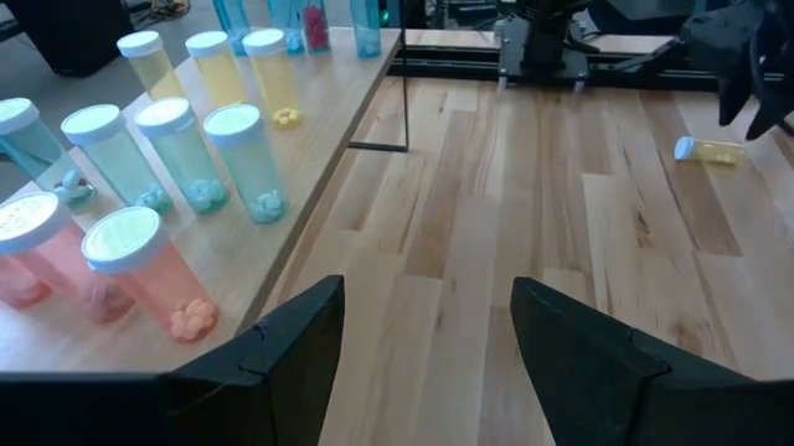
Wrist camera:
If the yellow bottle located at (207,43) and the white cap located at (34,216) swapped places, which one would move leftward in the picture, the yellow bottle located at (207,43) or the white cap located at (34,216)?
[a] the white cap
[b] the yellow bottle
[b] the yellow bottle
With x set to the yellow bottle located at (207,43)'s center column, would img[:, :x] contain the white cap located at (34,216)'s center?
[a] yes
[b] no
[a] yes
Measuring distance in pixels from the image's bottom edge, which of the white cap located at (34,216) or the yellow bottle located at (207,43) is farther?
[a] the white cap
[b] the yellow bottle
[b] the yellow bottle
